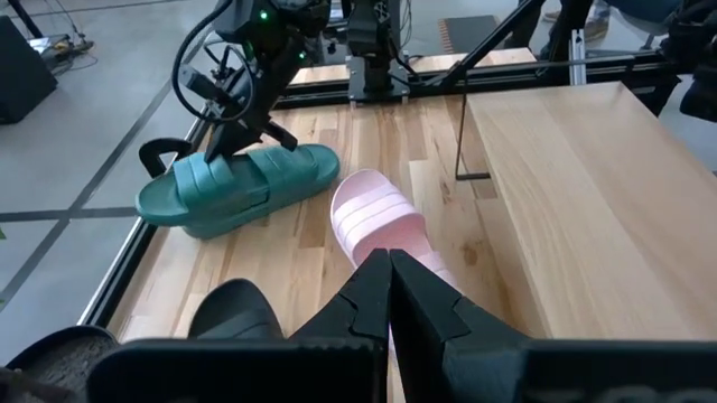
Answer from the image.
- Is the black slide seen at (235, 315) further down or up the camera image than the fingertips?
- Down
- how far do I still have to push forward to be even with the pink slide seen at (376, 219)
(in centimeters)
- About 29.3 centimeters
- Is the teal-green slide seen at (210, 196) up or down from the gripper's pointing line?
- Down
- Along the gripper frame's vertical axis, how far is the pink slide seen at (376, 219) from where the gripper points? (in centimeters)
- Down 10.5 centimeters
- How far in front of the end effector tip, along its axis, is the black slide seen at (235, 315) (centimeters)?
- About 20.4 centimeters
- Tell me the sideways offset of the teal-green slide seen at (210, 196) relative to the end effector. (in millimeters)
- Left 217 millimeters
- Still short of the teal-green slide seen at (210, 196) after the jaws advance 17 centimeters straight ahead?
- Yes
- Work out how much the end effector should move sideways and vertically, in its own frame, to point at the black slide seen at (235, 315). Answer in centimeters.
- Left 13.6 centimeters, then down 17.1 centimeters
